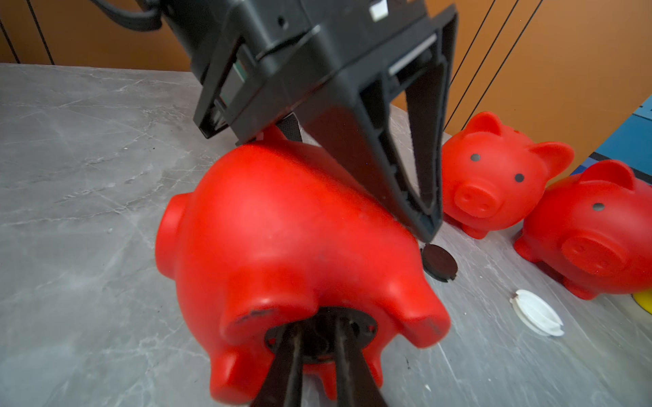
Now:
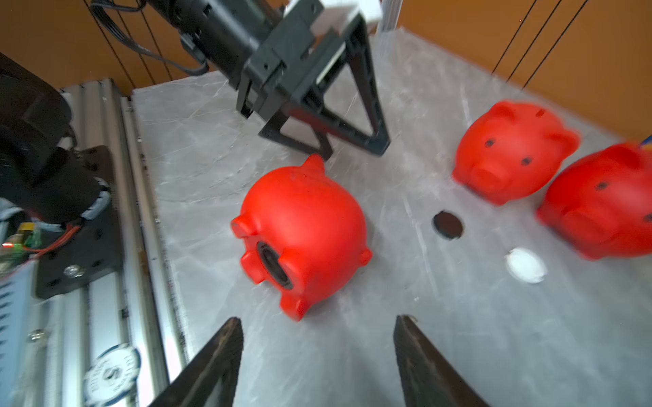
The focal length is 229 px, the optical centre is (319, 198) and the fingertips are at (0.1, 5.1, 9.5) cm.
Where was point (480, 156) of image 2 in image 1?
[465, 174]
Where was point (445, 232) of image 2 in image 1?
[436, 272]
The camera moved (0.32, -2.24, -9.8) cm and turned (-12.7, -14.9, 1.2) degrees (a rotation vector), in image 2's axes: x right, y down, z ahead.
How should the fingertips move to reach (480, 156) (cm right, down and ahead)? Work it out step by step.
In image 1: (465, 174)
Lens distortion: small
Corrected for the turn = (465, 174) rotated by (12.7, 14.9, -1.2) degrees = (581, 102)
Parallax in x = 581 - 480 = 101 px
Pixels from centre = 581 - 319 = 262 px
Depth = (focal length * move right - pixels from centre * move ahead) / parallax = (229 * 0.32 - 262 * (-9.8)) / 101 = (73.28 - (-2567.6)) / 101 = 2640.88 / 101 = 26.1 cm
Right of the camera ~ 18.5 cm
Down from the camera ~ -4.5 cm
Offset = (right, down, depth) - fingertips = (18.5, -4.5, 26.1) - (0.1, 5.1, 9.5) = (18.4, -9.6, 16.6) cm
Would the fingertips close on that exact spot? no
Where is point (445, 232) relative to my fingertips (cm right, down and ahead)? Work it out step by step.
In image 1: (436, 272)
Lens distortion: small
Corrected for the turn = (436, 272) rotated by (12.7, 14.9, -1.2) degrees = (517, 224)
Parallax in x = 517 - 445 = 72 px
Pixels from centre = 517 - 319 = 198 px
Depth = (focal length * move right - pixels from centre * move ahead) / parallax = (229 * 0.32 - 198 * (-9.8)) / 72 = (73.28 - (-1940.4)) / 72 = 2013.68 / 72 = 28.0 cm
Right of the camera ~ 15.5 cm
Down from the camera ~ 3.9 cm
Offset = (right, down, depth) - fingertips = (15.5, 3.9, 28.0) - (0.1, 5.1, 9.5) = (15.4, -1.2, 18.5) cm
Would the fingertips close on that exact spot? no
